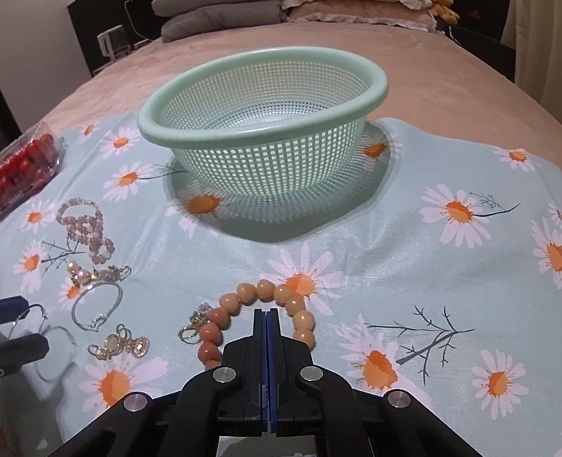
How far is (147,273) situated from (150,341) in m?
0.055

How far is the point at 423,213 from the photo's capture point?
7.44 inches

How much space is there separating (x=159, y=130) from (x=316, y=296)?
14.6 cm

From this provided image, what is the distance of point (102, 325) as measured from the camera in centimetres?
15.5

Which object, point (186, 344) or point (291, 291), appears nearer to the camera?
point (186, 344)

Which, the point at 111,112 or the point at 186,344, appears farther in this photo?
the point at 111,112

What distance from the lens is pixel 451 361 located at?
4.84 inches

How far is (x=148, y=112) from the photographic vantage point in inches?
7.96

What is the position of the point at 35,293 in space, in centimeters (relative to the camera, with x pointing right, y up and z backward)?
(-21.1, -5.2, -17.3)

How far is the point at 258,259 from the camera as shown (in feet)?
0.613

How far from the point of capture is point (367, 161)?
23.3 centimetres

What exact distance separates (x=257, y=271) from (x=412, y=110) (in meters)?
0.286

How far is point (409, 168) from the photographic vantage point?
0.221m

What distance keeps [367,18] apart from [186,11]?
2.722 feet

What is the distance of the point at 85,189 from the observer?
260 mm

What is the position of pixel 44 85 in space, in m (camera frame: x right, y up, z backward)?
(-1.622, 1.064, -1.289)

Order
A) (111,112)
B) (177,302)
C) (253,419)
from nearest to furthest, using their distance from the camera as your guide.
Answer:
(253,419)
(177,302)
(111,112)

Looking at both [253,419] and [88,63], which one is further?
[88,63]

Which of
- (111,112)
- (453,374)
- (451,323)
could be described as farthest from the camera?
(111,112)

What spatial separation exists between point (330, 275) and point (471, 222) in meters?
0.118

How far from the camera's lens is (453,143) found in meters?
0.248

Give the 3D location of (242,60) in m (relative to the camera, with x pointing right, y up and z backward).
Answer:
(-0.039, 0.190, -0.279)

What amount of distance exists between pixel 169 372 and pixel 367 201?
174mm
